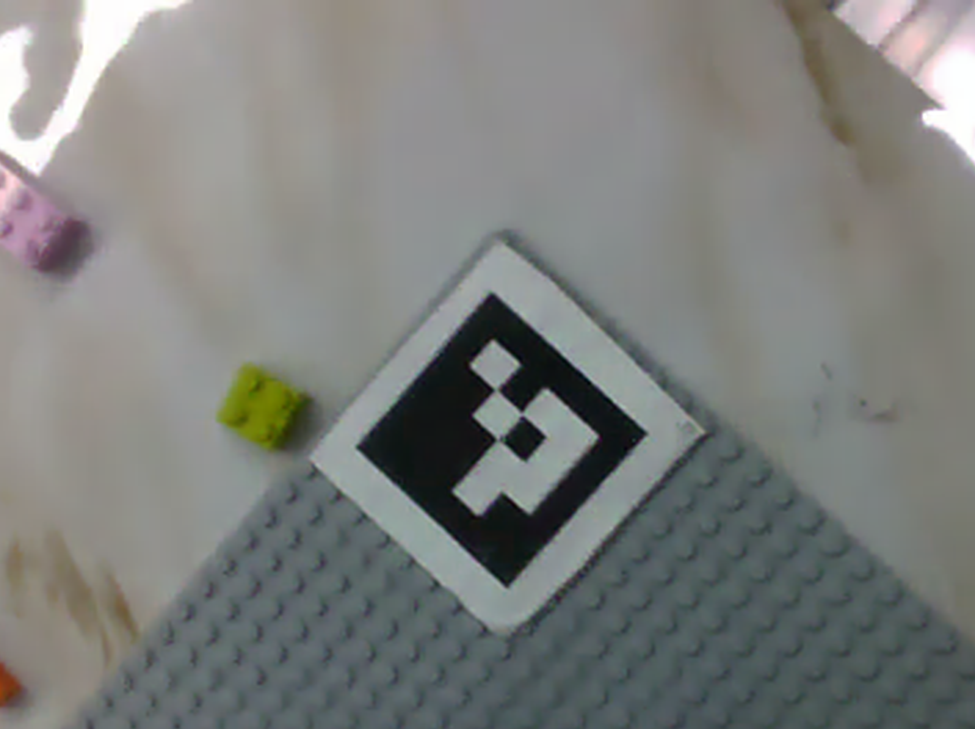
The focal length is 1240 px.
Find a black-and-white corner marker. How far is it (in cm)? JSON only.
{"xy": [512, 432], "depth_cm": 31.7}
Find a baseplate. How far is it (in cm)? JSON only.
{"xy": [738, 686], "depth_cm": 30.2}
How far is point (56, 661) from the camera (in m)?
0.343
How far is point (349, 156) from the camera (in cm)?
33.0
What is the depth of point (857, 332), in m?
0.300
